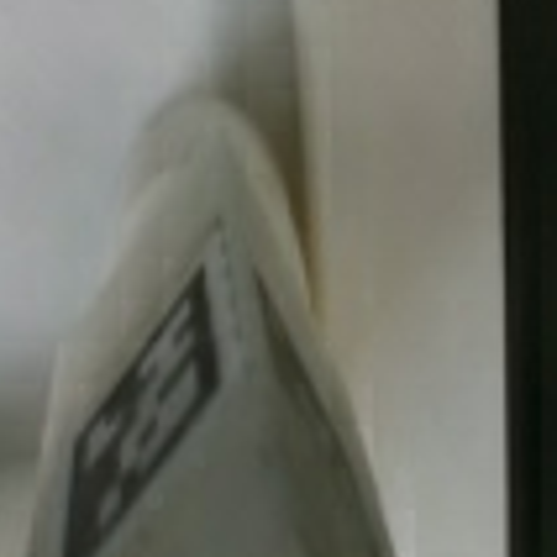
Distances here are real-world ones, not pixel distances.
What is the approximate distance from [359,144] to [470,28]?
1.8cm

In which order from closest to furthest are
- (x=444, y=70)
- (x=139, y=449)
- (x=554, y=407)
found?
(x=139, y=449), (x=444, y=70), (x=554, y=407)

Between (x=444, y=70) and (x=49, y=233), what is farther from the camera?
(x=49, y=233)

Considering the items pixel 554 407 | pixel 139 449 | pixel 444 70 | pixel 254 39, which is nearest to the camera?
pixel 139 449

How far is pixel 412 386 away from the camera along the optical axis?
13.0 centimetres

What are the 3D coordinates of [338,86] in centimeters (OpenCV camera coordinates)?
(0.9, -1.6, 12.2)

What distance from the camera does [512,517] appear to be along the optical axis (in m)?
0.167

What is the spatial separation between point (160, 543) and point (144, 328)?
0.098 ft

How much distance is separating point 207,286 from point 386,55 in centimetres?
4.1

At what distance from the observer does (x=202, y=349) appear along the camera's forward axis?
8.6cm

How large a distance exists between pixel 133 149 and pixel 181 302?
0.052 metres

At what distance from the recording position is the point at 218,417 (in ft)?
0.250

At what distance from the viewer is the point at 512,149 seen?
0.153 metres

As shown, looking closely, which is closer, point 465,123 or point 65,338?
point 465,123

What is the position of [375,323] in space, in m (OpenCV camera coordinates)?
(0.015, 0.004, 0.128)

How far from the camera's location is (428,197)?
0.125 metres

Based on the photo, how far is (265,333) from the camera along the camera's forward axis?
0.084m

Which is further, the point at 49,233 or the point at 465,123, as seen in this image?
the point at 49,233

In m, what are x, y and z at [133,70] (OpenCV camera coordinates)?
(-0.025, -0.020, 0.142)

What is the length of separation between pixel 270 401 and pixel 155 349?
0.023 m

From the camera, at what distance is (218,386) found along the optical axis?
0.079m

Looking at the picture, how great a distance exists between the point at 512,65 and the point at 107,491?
0.310 feet

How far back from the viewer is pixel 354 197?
12.5 cm
